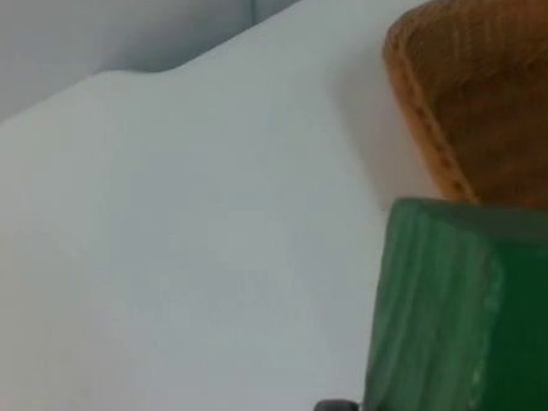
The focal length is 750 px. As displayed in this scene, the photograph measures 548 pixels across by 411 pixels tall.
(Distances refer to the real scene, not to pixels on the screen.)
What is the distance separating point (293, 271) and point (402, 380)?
0.383 meters

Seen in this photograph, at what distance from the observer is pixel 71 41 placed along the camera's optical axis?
51.8 centimetres

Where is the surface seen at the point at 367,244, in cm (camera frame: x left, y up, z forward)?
(-6.1, -2.6, 49.2)

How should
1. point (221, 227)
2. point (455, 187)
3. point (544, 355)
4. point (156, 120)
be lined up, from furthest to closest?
point (156, 120) > point (221, 227) > point (455, 187) > point (544, 355)

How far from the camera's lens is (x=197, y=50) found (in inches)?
23.80

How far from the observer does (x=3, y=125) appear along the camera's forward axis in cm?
54.1

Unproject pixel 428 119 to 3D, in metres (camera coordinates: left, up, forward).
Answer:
(-0.091, 0.050, 0.454)

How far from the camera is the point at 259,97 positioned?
543 millimetres

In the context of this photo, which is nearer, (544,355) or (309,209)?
(544,355)

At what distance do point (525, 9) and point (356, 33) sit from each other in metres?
0.117

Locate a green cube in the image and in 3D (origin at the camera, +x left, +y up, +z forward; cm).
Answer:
(498, 366), at (-2.2, -1.6, 7.6)

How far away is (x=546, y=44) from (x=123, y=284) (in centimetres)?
32.6

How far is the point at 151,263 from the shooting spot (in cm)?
49.2

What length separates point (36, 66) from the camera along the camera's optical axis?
51.9 cm

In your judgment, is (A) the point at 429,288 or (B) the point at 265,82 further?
(B) the point at 265,82

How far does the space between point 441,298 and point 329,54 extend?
18.90 inches

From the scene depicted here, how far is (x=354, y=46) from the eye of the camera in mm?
557

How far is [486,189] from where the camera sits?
49.3 centimetres
